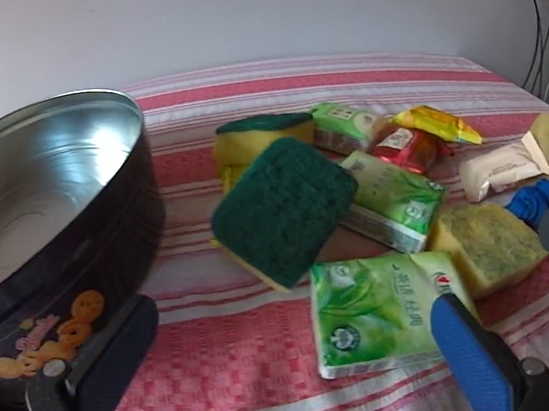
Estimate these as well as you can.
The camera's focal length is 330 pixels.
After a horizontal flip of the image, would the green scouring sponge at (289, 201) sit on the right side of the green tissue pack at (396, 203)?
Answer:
Yes
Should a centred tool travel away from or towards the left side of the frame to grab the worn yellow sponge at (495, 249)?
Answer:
Away from
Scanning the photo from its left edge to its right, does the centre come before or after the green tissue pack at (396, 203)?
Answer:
Before
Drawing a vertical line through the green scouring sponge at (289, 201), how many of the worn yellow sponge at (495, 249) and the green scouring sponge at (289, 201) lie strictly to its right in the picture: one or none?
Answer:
One
